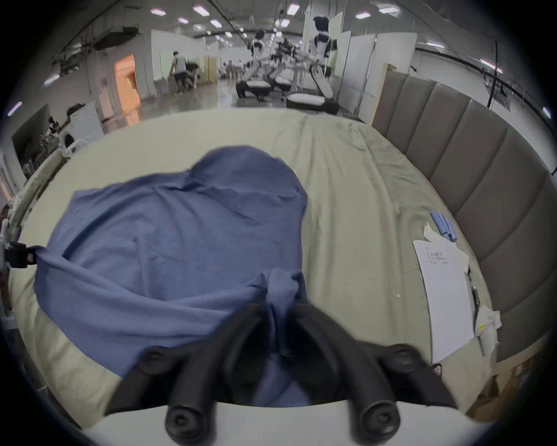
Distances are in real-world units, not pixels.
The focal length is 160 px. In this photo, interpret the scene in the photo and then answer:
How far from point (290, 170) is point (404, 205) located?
0.257 meters

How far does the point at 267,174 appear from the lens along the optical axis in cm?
26.0

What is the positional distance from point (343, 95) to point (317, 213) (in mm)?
3927

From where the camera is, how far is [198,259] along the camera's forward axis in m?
0.180

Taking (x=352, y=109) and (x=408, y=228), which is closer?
(x=408, y=228)

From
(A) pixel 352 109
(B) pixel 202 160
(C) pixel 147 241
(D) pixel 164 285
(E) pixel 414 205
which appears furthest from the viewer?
(A) pixel 352 109

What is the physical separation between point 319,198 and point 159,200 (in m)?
0.272

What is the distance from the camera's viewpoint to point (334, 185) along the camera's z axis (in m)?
0.300

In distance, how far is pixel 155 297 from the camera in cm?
14.3

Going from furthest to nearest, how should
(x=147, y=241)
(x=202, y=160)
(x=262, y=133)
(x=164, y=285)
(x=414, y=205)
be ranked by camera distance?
(x=262, y=133)
(x=414, y=205)
(x=202, y=160)
(x=147, y=241)
(x=164, y=285)

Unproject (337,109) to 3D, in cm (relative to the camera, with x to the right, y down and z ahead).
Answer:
(80.9, -155.3, 182.8)

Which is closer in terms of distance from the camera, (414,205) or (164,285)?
(164,285)

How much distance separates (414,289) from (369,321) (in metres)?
0.097

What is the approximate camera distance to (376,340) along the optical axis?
13.8cm

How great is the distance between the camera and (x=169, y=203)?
0.737 feet

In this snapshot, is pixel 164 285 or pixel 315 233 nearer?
pixel 164 285

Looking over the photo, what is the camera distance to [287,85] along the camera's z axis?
3.400m

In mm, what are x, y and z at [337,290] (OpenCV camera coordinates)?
(70, 79, 177)

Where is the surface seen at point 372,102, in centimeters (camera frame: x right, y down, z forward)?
(151.6, -196.3, 191.7)

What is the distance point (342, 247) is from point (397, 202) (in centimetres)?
19.8

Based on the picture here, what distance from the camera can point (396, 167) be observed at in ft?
1.300

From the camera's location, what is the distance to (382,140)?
538 mm

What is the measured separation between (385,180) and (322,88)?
2178mm
